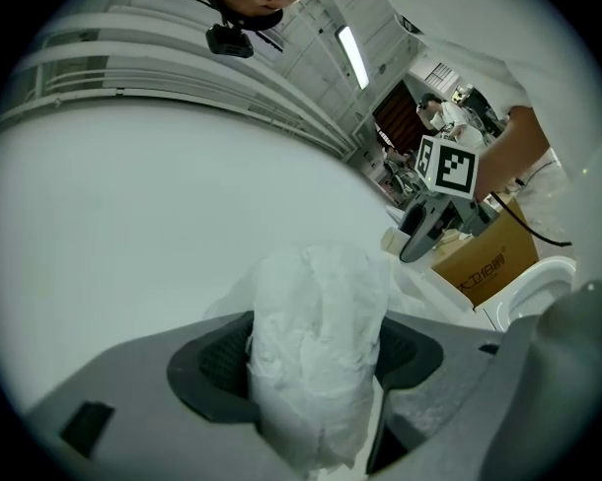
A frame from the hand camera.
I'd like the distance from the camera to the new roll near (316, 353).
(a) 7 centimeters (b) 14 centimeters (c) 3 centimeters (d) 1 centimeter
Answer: a
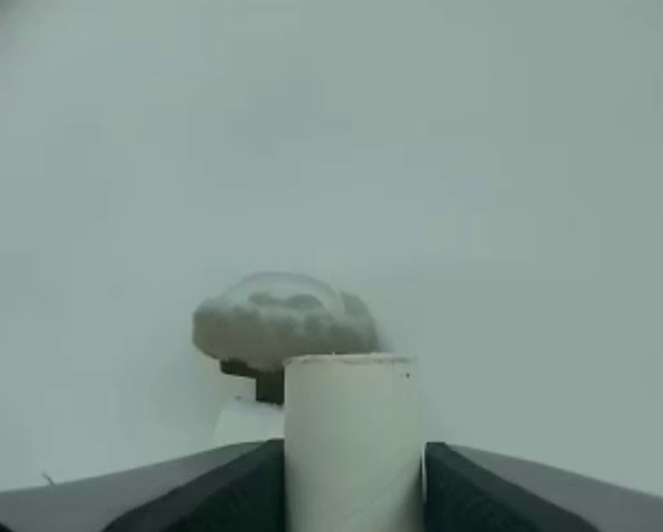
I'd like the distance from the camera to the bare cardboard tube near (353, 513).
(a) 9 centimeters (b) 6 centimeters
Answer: a
